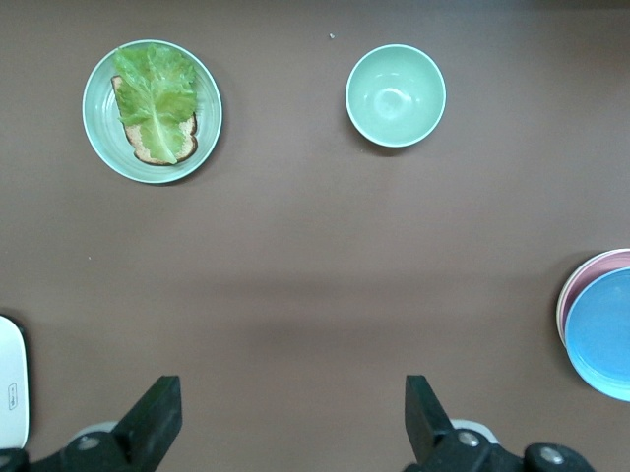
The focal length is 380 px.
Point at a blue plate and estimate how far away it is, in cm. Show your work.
Position in the image: (598, 322)
Edge pixels: (597, 279), (597, 388)
Size in the image = 388 - 279 = 109 px
Actual size ≈ 16.1 cm
Distance = focal length * actual size / size in the image = 380 * 16.1 / 109 = 56.1 cm
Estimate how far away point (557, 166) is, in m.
0.566
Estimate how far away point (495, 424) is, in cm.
60.4
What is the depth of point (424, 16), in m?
0.546
